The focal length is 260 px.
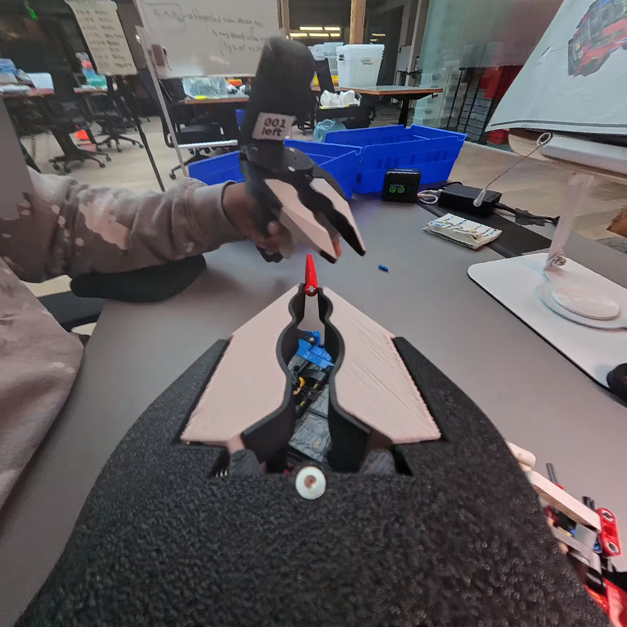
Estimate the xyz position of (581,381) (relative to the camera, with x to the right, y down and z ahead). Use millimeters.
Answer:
(251, 64, 246)

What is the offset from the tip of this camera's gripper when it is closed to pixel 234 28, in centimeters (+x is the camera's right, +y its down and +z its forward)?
(-53.5, -191.7, 163.3)

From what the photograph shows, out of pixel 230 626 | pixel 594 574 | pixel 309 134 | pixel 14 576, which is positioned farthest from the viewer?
pixel 309 134

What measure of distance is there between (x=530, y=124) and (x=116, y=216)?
0.491m

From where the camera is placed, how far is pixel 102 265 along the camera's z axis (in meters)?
0.357

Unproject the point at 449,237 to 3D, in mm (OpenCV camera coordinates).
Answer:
(234, -131, 451)

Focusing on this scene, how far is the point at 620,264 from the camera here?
390 millimetres

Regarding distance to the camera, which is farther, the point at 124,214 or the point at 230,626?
the point at 124,214

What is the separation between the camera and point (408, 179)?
1.831ft

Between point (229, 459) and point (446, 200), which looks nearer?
point (229, 459)

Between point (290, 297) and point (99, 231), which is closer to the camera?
point (290, 297)

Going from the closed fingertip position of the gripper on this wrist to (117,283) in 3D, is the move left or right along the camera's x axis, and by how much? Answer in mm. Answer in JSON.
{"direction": "left", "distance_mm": 264}

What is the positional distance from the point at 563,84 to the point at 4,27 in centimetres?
737.1

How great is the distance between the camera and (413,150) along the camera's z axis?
1.974 feet

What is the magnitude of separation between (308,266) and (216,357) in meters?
0.086

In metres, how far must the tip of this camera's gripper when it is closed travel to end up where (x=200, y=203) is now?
0.250

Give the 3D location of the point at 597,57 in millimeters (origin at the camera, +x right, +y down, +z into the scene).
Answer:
(258, -233, 239)

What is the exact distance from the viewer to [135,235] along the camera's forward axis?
338mm

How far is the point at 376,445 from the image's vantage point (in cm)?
6.5

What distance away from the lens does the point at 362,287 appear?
36.1 cm

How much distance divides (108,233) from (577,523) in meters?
0.497

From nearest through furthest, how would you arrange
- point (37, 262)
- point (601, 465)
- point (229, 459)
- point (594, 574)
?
1. point (229, 459)
2. point (594, 574)
3. point (601, 465)
4. point (37, 262)

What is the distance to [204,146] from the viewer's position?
7.167ft

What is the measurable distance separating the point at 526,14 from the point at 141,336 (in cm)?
576.3

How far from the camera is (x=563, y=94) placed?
257 millimetres

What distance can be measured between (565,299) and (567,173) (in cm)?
411.7

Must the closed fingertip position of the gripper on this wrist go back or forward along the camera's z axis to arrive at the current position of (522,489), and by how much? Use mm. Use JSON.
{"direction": "back", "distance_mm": 98}
